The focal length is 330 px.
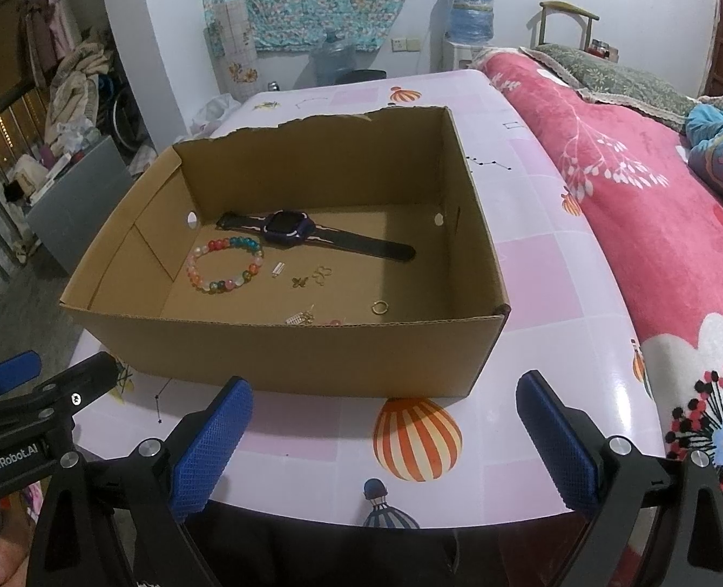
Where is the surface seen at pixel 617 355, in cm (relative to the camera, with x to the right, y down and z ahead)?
(19.5, 4.9, 19.6)

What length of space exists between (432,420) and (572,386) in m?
0.106

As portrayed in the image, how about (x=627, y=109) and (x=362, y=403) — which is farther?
(x=627, y=109)

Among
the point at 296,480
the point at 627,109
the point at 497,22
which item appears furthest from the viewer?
the point at 497,22

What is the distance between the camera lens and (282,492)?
0.642 ft

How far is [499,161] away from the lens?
0.372 m

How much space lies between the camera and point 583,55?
491mm

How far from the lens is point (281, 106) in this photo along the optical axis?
60.0 cm

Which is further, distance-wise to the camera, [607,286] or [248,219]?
[248,219]

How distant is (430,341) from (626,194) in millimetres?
324

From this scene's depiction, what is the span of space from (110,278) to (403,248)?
0.272 metres

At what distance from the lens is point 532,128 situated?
0.428 m

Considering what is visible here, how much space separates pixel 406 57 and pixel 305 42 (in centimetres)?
62.3

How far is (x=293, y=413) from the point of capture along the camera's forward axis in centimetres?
23.0

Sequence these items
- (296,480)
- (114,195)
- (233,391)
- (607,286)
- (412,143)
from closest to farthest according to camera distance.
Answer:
(233,391), (296,480), (607,286), (412,143), (114,195)

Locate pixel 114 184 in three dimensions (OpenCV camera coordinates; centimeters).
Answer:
(-116.5, -49.7, 117.4)

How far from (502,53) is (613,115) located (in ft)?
1.082

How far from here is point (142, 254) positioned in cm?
27.3

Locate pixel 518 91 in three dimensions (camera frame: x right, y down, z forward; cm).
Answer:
(28.9, -38.0, 48.6)

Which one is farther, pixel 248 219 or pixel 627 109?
pixel 627 109

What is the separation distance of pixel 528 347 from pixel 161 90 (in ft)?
6.314

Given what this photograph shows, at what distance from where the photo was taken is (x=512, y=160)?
36.8cm

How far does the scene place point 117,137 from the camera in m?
1.452
